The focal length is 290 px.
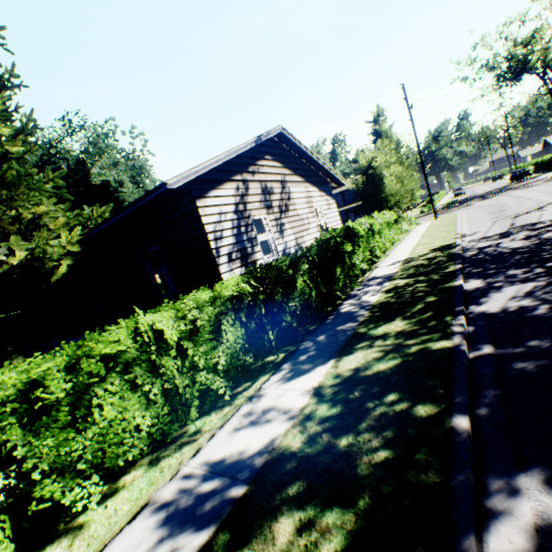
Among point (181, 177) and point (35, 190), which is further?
point (35, 190)

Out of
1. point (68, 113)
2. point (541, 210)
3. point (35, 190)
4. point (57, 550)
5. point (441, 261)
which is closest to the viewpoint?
point (57, 550)

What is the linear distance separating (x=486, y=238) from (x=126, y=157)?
116 ft

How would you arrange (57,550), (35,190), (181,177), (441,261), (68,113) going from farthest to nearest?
1. (68,113)
2. (441,261)
3. (35,190)
4. (181,177)
5. (57,550)

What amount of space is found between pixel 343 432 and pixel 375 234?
12.8 m

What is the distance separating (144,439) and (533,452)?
4.78 metres

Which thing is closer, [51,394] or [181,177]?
[51,394]

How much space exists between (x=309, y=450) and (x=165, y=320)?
297 centimetres

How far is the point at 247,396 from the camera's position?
514 centimetres

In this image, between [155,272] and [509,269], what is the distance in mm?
10210

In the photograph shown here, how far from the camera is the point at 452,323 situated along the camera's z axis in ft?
17.9

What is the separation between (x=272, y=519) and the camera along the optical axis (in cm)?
270

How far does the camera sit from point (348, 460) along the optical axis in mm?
3105

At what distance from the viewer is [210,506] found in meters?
3.08

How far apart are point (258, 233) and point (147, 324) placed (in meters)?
14.8

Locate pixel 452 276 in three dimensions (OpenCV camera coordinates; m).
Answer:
(5.02, 0.01, 8.27)

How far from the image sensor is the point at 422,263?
10971 millimetres

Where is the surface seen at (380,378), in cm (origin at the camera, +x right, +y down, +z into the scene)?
(159, 156, 442)

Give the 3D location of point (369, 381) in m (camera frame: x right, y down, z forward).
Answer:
(1.43, 1.61, 4.43)

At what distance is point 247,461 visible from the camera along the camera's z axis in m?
3.56

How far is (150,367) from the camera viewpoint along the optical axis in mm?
4527

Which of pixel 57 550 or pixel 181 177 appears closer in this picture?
pixel 57 550

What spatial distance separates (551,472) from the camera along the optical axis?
2.47 m
